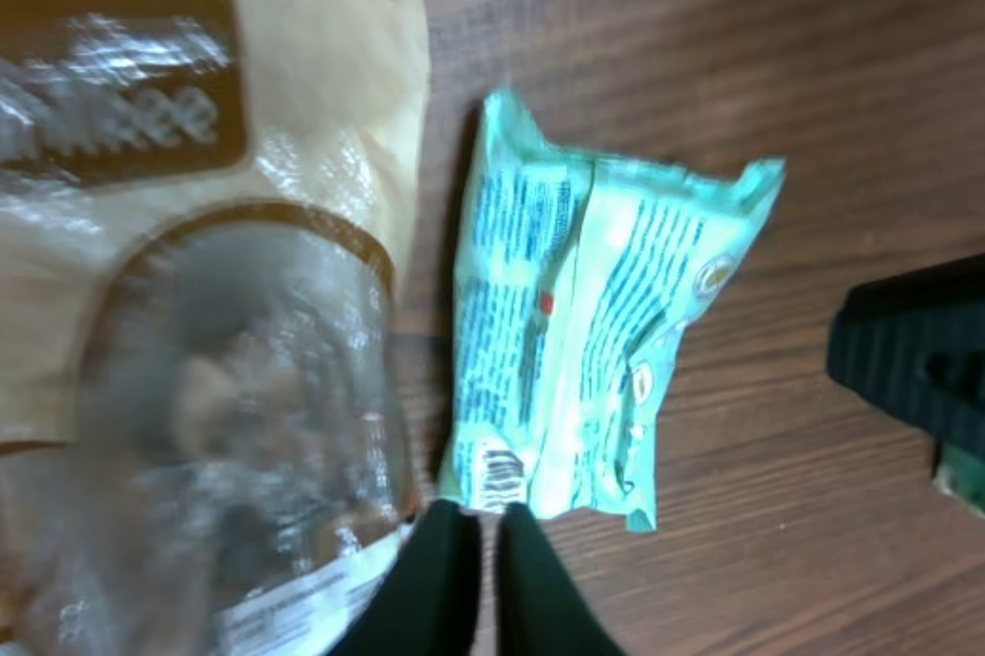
Q: Pick the teal packet at 603,240 as your reference: is the tan Pantree pouch at 143,126 to the left or to the right in the frame?
A. left
B. right
A: A
Q: In the image, is the tan Pantree pouch at 143,126 down or up with respect to the teal packet at 603,240?
A. up
B. down
A: A
